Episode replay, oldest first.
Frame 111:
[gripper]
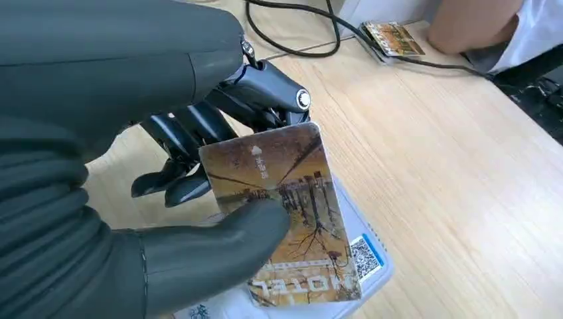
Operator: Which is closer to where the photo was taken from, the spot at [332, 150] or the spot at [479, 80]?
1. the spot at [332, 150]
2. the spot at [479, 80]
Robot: 1. the spot at [332, 150]
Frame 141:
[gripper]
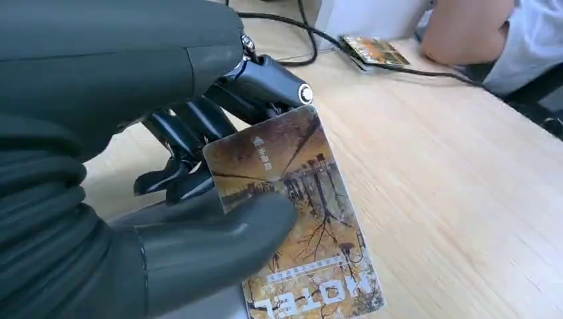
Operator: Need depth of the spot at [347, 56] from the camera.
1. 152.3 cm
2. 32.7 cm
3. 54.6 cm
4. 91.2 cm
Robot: 2. 32.7 cm
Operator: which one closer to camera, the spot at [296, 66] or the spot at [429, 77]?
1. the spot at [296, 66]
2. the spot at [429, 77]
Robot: 1. the spot at [296, 66]
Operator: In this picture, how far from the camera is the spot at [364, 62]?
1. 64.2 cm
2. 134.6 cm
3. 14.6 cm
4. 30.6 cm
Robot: 4. 30.6 cm
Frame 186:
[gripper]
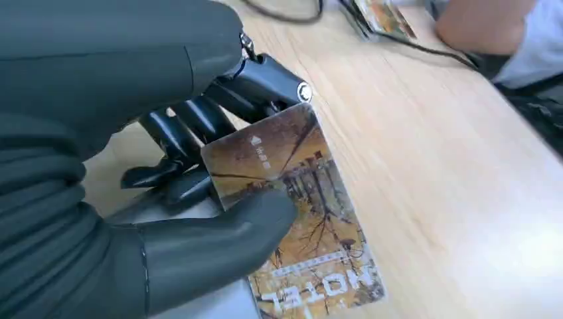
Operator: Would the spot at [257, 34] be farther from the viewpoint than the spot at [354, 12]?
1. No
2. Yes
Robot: 1. No
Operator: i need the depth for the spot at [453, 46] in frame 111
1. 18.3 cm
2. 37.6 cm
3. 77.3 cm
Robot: 2. 37.6 cm
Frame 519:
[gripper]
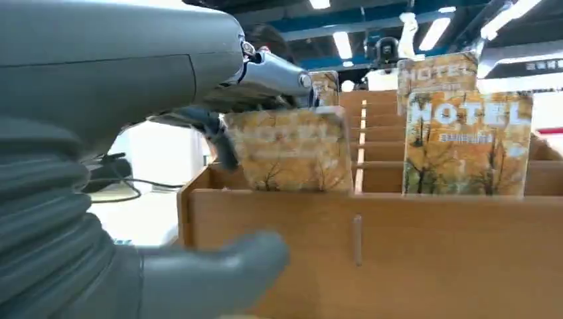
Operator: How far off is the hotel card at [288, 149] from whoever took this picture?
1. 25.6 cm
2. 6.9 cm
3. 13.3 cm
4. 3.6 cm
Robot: 3. 13.3 cm
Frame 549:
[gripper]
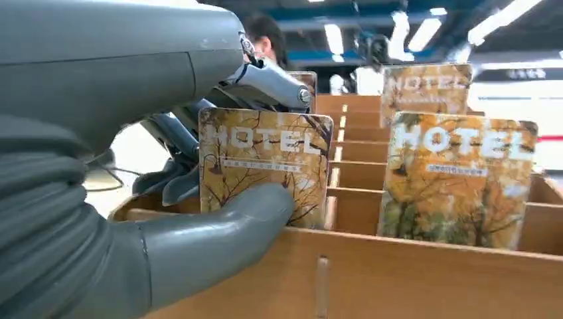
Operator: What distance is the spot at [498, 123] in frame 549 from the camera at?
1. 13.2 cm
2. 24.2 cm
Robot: 1. 13.2 cm
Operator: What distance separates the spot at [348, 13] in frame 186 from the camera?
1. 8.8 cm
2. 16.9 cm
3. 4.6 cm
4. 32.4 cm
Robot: 4. 32.4 cm
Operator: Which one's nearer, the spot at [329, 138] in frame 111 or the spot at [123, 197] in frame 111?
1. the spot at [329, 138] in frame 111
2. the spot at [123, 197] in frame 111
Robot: 2. the spot at [123, 197] in frame 111
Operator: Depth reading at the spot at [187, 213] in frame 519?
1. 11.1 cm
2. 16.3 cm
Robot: 2. 16.3 cm
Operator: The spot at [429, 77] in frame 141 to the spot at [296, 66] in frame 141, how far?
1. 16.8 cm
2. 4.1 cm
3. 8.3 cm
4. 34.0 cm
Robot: 1. 16.8 cm
